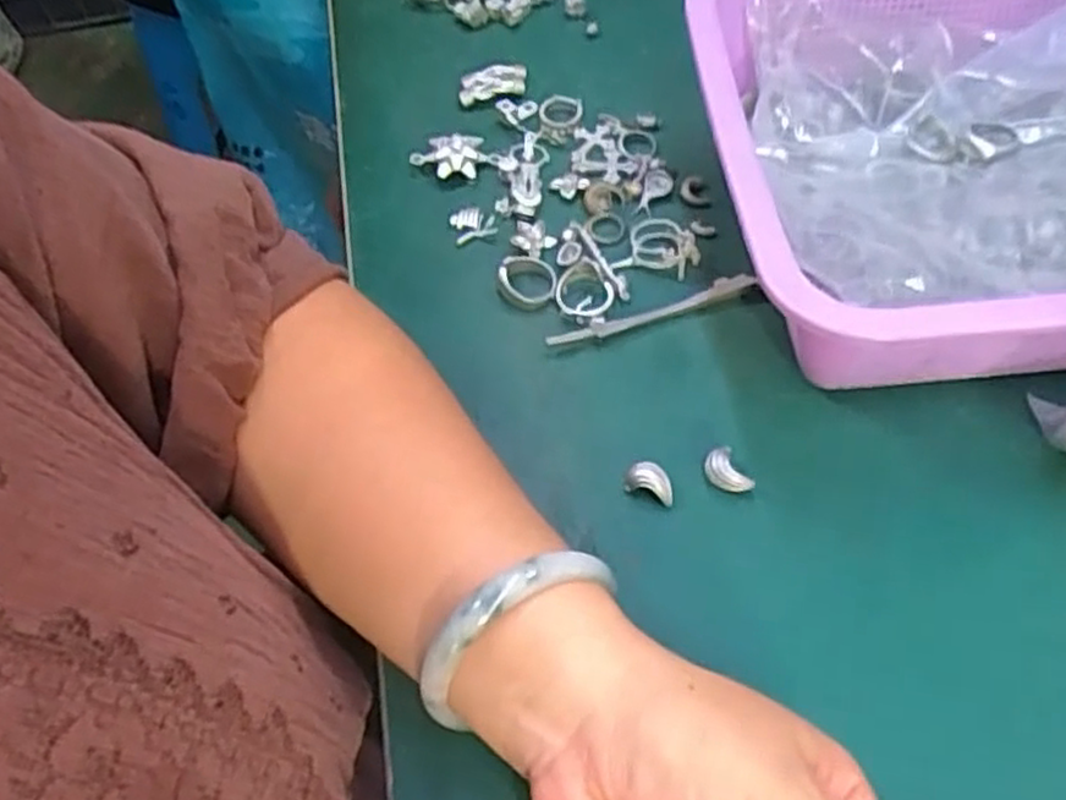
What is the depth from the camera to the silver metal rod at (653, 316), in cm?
38.5
